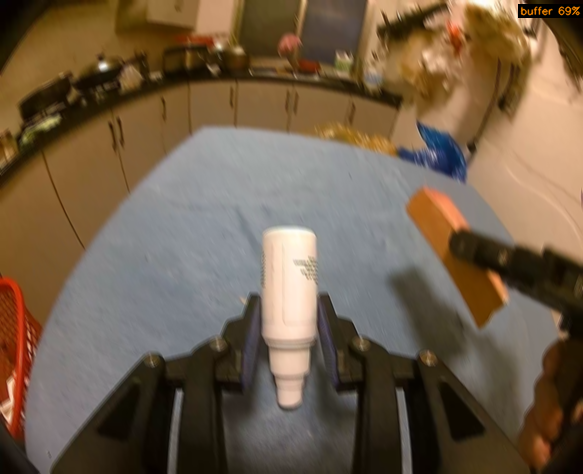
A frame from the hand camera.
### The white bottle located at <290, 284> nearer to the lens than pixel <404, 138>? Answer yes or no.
yes

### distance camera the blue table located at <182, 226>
197 mm

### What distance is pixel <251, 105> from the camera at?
1255 mm

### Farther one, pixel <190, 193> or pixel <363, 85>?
pixel <363, 85>

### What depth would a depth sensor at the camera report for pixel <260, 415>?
100 mm

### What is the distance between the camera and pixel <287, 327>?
103 mm

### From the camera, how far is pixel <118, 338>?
112 mm

